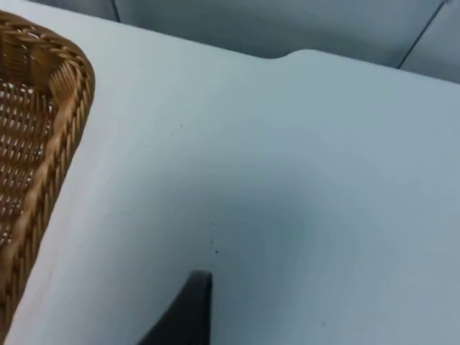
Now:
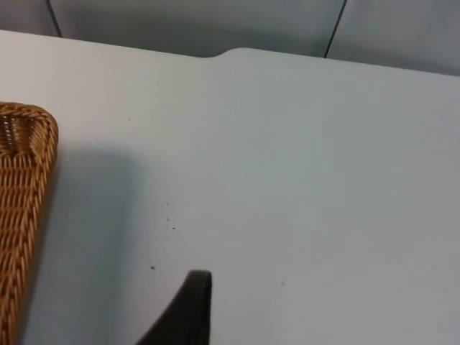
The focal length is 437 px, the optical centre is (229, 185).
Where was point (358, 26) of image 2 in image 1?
[445, 39]
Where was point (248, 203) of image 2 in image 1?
[295, 231]
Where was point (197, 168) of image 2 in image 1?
[245, 186]
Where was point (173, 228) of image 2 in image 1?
[214, 249]
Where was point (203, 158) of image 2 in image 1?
[253, 175]
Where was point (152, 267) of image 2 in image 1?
hidden
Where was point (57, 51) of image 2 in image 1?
[112, 37]
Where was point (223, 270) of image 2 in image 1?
[260, 303]
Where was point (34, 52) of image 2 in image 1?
[89, 35]
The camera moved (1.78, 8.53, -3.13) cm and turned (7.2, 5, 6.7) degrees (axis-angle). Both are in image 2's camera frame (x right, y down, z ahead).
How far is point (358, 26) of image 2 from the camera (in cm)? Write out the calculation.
Same point in image 1: (445, 39)
Lens distortion: small
Without the rotation = (445, 39) rotated by (-7.2, -5, -6.7) degrees = (379, 82)
Parallax in y = 82 − 26 = 56 px
Pixels from centre = 82 − 185 = -103 px
Depth = (focal length × move down − pixels from centre × move ahead) ÷ parallax = (437 × 8.53 − (-103) × (-3.13)) ÷ 56 = (3727.61 − 322.39) ÷ 56 = 3405.22 ÷ 56 = 60.8 cm
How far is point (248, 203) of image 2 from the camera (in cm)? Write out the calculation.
Same point in image 1: (295, 231)
Lens distortion: small
Without the rotation = (295, 231) rotated by (-7.2, -5, -6.7) degrees = (266, 281)
Parallax in y = 281 − 203 = 78 px
Pixels from centre = 281 − 185 = 96 px
Depth = (focal length × move down − pixels from centre × move ahead) ÷ parallax = (437 × 8.53 − 96 × (-3.13)) ÷ 78 = (3727.61 − (-300.48)) ÷ 78 = 4028.09 ÷ 78 = 51.6 cm
